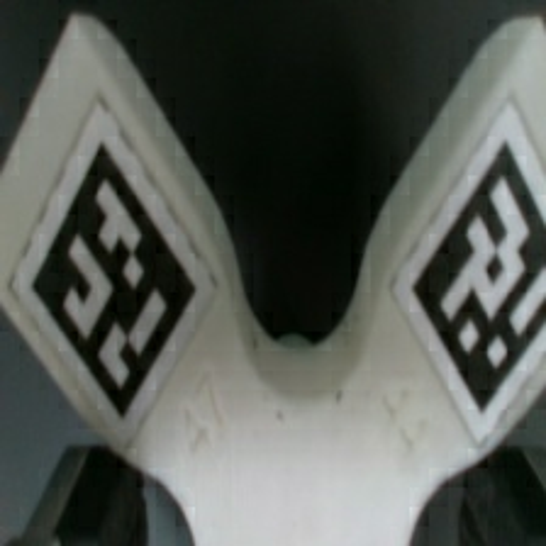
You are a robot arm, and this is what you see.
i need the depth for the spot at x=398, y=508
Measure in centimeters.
7.5 centimeters from the camera.

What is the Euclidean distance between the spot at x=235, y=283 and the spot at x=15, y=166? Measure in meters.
Close to 0.038 meters.

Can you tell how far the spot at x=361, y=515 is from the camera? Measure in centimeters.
Close to 7.5 centimeters.

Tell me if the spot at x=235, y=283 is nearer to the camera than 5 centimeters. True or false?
false

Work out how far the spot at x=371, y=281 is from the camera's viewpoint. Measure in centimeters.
Approximately 7.2 centimeters.

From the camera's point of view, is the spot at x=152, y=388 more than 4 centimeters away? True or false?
true

